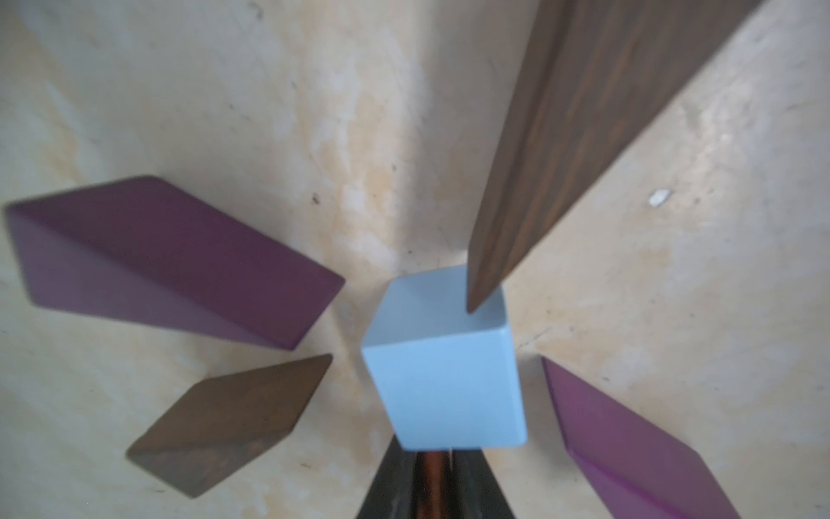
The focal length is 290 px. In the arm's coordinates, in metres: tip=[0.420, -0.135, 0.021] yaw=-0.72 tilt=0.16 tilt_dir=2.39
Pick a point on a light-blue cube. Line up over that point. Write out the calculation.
Light-blue cube: at (439, 355)
Spot straight below the gripper: (429, 415)
Offset right in the picture ≈ 0.007 m
Offset up in the picture ≈ 0.051 m
Picture right, in the arm's axes = (cos(yaw), sin(yaw)) = (cos(-0.72), sin(-0.72)) = (0.752, -0.659)
Picture up, in the arm's axes = (-sin(yaw), cos(yaw)) = (0.659, 0.752)
Move = offset right · picture right + offset up · picture up = 0.007 · (0.752, -0.659) + 0.051 · (0.659, 0.752) = (0.039, 0.034) m
Target = tip + move = (0.420, -0.135) + (0.039, 0.034) = (0.459, -0.101) m
Distance to move = √(0.039² + 0.034²) = 0.052 m
Already lined up (within 0.02 m)? 0.052 ≥ 0.02, so no
